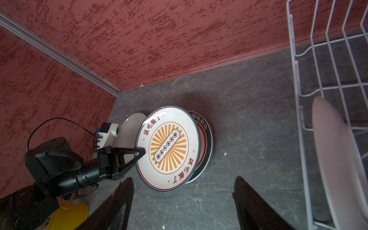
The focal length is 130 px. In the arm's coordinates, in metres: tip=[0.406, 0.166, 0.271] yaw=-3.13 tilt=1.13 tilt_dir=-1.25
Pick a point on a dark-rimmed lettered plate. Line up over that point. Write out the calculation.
Dark-rimmed lettered plate: at (207, 129)
Where the gripper would land: (244, 194)
Error right in the picture ≈ -0.054 m
Error up in the picture ≈ 0.147 m
Picture right, in the arm's axes = (cos(yaw), sin(yaw)) = (cos(-3.13), sin(-3.13)) = (-1.000, -0.012)
Picture up, in the arm's axes = (-sin(yaw), cos(yaw)) = (0.012, -1.000)
Move = error right × picture right + error up × picture up = -0.054 × (-1.000, -0.012) + 0.147 × (0.012, -1.000) = (0.056, -0.146) m
Goal = tip + move = (0.406, 0.166) + (0.056, -0.146) = (0.462, 0.020) m
Distance to move = √(0.056² + (-0.146)²) = 0.156 m
Already lined up (within 0.02 m)? 0.156 ≥ 0.02, so no
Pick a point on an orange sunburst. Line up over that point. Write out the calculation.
Orange sunburst: at (169, 147)
Where the gripper would land: (244, 194)
Error right in the picture ≈ -0.144 m
Error up in the picture ≈ 0.101 m
Picture right, in the arm's axes = (cos(yaw), sin(yaw)) = (cos(-3.13), sin(-3.13)) = (-1.000, -0.012)
Picture up, in the arm's axes = (-sin(yaw), cos(yaw)) = (0.012, -1.000)
Move = error right × picture right + error up × picture up = -0.144 × (-1.000, -0.012) + 0.101 × (0.012, -1.000) = (0.145, -0.099) m
Goal = tip + move = (0.406, 0.166) + (0.145, -0.099) = (0.551, 0.067) m
Distance to move = √(0.145² + (-0.099)²) = 0.176 m
Already lined up (within 0.02 m)? 0.176 ≥ 0.02, so no
